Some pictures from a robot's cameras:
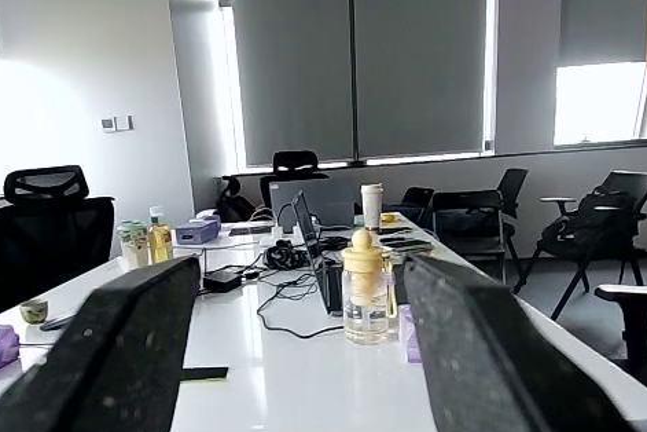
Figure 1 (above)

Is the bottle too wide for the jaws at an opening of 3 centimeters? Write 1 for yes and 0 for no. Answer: 1
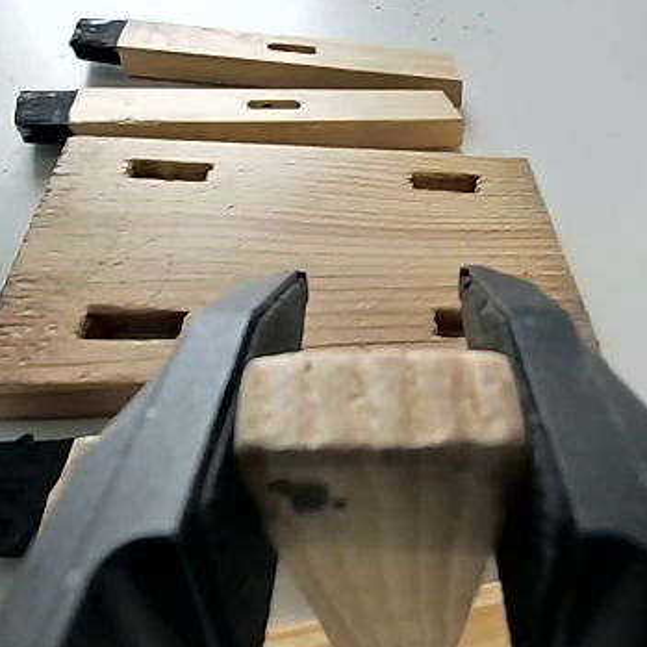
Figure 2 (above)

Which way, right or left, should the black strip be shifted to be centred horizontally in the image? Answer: right
